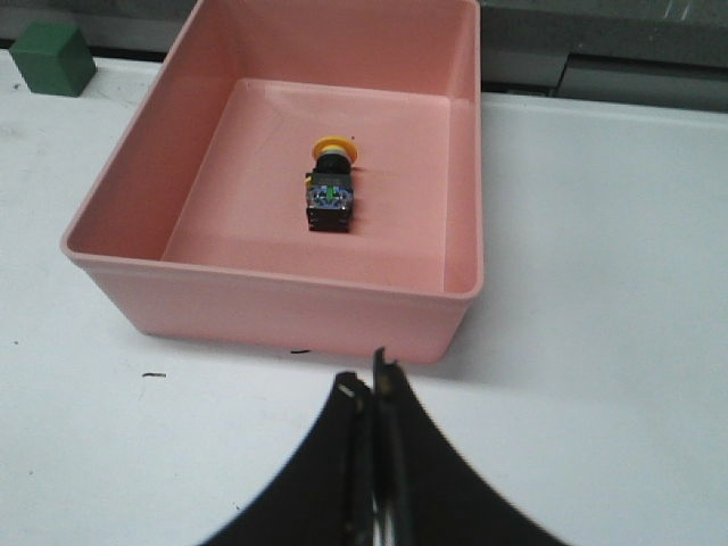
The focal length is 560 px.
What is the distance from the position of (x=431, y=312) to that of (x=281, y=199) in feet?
0.678

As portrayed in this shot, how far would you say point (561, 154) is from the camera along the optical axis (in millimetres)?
517

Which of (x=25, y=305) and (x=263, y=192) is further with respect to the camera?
(x=263, y=192)

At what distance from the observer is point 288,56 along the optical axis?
53.9 centimetres

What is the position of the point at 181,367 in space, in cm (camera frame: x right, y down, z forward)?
(-12.2, 7.4, 38.3)

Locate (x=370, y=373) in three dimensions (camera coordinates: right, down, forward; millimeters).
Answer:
(7, 78, 383)

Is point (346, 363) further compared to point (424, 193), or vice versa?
point (424, 193)

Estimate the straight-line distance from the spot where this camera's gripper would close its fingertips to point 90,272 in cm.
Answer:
26.2

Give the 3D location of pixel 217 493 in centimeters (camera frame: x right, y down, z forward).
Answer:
(-8.5, 13.9, 33.5)

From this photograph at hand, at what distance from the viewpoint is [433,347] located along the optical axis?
358mm

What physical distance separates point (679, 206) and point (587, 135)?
0.345ft

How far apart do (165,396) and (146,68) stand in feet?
1.197

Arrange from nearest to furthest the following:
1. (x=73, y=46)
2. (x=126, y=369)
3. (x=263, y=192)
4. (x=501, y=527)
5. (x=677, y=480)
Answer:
(x=501, y=527) < (x=677, y=480) < (x=126, y=369) < (x=263, y=192) < (x=73, y=46)

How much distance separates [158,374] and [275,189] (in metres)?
0.182

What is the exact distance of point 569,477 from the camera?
1.128 feet

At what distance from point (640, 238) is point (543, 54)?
0.648 feet

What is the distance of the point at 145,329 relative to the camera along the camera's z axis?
15.31 inches

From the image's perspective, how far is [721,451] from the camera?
0.355m

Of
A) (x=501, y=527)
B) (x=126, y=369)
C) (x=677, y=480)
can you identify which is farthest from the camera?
(x=126, y=369)

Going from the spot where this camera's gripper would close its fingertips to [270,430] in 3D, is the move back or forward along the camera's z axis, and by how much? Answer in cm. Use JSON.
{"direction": "forward", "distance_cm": 24.2}

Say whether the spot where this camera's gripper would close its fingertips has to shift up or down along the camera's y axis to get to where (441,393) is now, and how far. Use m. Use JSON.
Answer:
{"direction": "down", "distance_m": 0.057}

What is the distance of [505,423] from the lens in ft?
1.191

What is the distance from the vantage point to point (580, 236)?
18.11 inches

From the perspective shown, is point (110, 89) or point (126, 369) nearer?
point (126, 369)

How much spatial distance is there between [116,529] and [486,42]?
1.596 ft

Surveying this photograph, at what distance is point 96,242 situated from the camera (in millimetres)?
345

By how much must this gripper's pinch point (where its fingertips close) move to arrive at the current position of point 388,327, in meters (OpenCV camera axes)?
(0.014, 0.009, 0.221)
